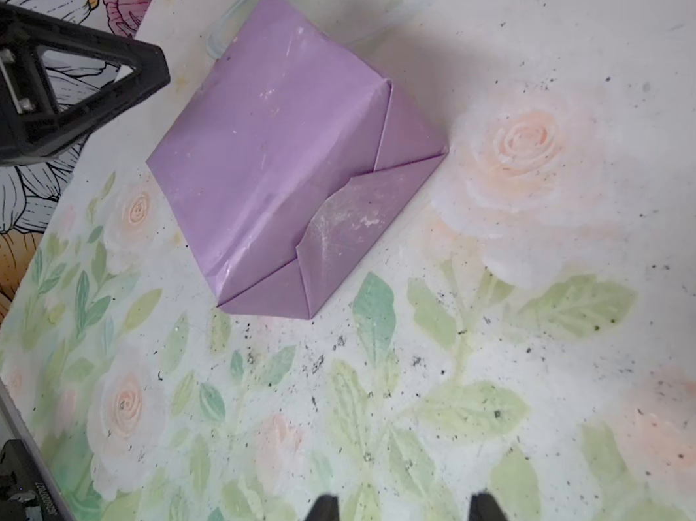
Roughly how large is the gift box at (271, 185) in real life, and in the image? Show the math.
True size: about 13.0 cm
Endpoints: (204, 276), (364, 62)
Size in pixels = sqrt((364 - 204)^2 + (276 - 62)^2) = 267 px
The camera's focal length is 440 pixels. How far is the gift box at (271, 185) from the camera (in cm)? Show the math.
Depth = focal length * true size / size in pixels = 440 * 13.0 / 267 = 21.4 cm
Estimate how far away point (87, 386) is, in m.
0.408
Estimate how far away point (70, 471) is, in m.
0.390
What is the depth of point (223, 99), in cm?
26.5
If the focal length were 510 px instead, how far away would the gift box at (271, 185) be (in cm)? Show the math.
Depth = focal length * true size / size in pixels = 510 * 13.0 / 267 = 24.8 cm
